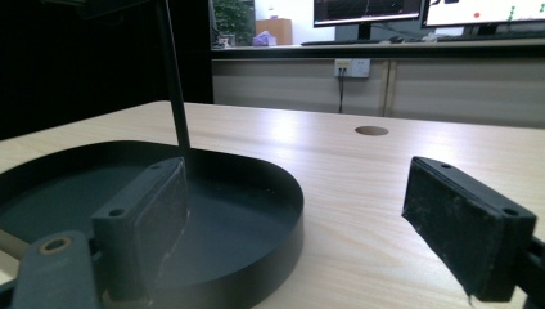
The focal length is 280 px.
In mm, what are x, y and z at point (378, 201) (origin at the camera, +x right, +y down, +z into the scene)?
(96, 43, 251)

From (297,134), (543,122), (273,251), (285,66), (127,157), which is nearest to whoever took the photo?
(273,251)

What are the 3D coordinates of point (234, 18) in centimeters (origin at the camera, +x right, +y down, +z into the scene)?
(-26.5, -95.7, 196.9)

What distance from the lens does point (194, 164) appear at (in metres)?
0.29

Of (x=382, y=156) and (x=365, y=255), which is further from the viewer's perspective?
(x=382, y=156)

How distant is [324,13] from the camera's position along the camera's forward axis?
1.71 m

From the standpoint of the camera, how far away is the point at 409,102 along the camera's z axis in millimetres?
1348

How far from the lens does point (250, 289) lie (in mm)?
148

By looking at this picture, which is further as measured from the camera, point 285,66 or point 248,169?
point 285,66

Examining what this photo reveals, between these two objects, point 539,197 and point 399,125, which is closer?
point 539,197

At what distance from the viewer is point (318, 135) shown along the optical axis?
1.380ft

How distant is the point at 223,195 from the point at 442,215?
0.21 metres

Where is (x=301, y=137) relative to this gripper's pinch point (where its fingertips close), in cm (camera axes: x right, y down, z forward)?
(3.5, -3.2, 30.8)

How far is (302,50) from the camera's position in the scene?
144.1cm

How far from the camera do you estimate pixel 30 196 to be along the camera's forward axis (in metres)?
0.28

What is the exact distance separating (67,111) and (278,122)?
0.83 m

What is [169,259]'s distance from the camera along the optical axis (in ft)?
0.61

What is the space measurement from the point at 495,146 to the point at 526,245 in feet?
1.22

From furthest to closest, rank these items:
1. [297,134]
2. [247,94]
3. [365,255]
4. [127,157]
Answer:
1. [247,94]
2. [297,134]
3. [127,157]
4. [365,255]

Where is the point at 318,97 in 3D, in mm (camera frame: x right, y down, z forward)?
(254, -313, 1540)

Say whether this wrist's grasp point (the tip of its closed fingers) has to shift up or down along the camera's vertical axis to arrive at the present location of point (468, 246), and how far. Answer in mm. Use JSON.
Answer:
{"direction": "down", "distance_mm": 17}

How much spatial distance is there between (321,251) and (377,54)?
4.241 ft

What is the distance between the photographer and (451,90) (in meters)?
1.24

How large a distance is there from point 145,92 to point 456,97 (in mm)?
1386

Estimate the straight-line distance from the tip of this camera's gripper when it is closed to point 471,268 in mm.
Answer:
63

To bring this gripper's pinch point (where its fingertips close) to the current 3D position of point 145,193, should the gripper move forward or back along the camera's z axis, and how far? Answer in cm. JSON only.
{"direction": "back", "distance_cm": 4.0}
